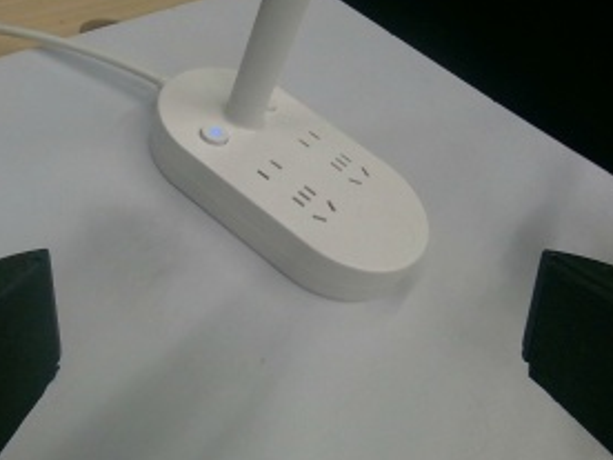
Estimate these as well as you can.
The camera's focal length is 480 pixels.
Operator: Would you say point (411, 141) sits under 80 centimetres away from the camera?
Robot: yes
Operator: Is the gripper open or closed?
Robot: It is open.
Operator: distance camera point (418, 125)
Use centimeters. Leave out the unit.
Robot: 41.9
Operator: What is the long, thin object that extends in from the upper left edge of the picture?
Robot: It is a white cable.
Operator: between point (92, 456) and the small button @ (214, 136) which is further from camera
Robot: small button @ (214, 136)
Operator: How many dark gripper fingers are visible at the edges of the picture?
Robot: Two fingers.
